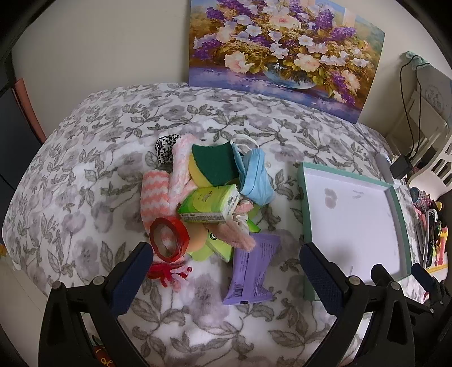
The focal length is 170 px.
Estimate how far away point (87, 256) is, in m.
0.204
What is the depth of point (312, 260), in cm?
9.0
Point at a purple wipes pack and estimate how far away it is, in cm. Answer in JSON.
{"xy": [252, 271], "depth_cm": 18.9}
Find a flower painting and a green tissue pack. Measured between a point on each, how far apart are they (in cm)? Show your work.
Flower painting: at (285, 50), depth: about 34.5 cm
Green tissue pack: at (209, 203), depth: about 19.3 cm
Offset in the image plane: about 45.8 cm
Depth offset = 34.5 - 19.3 = 15.2 cm
Straight-line distance = sqrt(offset in the image plane^2 + depth offset^2) = sqrt(45.8^2 + 15.2^2) = 48.3 cm
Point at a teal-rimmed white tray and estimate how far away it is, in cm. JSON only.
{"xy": [306, 214], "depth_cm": 24.5}
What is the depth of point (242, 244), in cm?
17.0
